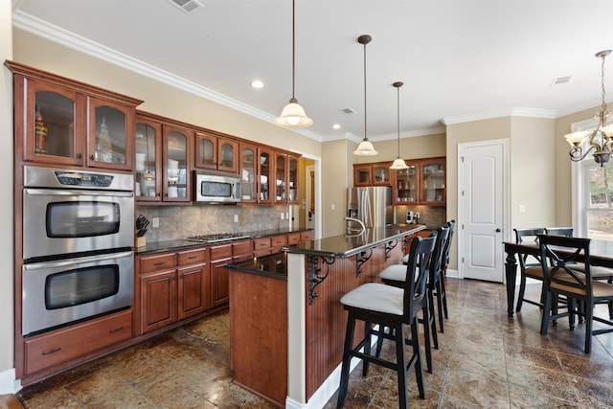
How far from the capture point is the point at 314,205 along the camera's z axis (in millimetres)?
6668

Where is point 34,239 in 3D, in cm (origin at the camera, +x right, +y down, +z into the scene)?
(-191, 25, 202)

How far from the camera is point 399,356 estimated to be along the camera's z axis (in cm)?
165

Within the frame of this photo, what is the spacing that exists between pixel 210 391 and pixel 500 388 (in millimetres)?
2052

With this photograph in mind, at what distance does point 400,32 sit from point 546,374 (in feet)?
9.95

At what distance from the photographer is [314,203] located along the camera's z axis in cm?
670

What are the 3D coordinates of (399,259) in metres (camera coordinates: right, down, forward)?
(1.15, 0.67, 3.52)

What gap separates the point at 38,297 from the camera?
6.69 feet

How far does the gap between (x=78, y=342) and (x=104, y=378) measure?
362 millimetres

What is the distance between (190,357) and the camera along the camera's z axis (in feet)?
8.01

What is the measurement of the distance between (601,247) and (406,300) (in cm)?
285

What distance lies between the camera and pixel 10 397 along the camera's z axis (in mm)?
1914

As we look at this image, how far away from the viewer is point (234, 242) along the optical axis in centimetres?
360

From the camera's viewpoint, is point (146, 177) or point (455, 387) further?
point (146, 177)

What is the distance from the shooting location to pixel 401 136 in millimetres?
6035

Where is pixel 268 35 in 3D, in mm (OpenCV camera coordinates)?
(-346, -1541, 2625)

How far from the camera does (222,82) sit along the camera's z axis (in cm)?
361

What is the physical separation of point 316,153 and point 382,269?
3761mm

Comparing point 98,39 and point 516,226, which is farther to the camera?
point 516,226

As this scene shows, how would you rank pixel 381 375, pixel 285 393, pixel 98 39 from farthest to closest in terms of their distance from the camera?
pixel 98 39 → pixel 381 375 → pixel 285 393

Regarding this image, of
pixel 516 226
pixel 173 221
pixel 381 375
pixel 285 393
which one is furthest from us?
pixel 516 226

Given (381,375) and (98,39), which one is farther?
(98,39)

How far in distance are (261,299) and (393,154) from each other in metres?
5.08
